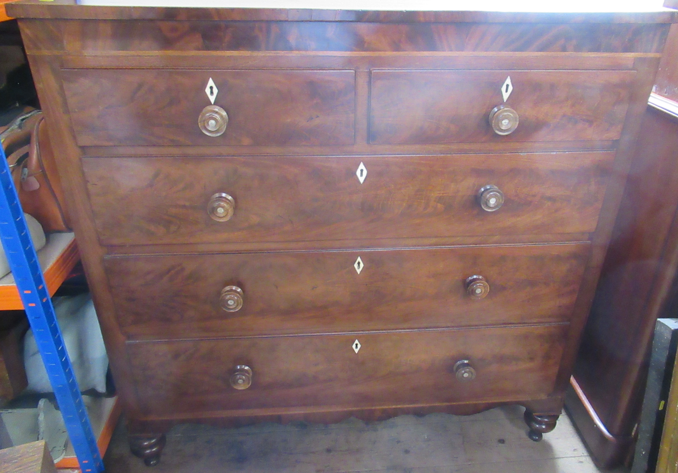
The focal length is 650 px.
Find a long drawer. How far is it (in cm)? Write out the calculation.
Location: (343, 196)
Opposite edges: (91, 200), (603, 192)
Apparent span = √((603 - 91)² + (200 - 192)²) = 512 px
Actual span ≈ 102.0 cm
Depth = focal length · actual span / apparent span = 650 · 102.0 / 512 = 129.5 cm
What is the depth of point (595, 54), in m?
1.22
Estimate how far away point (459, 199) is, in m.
1.32
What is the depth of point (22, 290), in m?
1.24
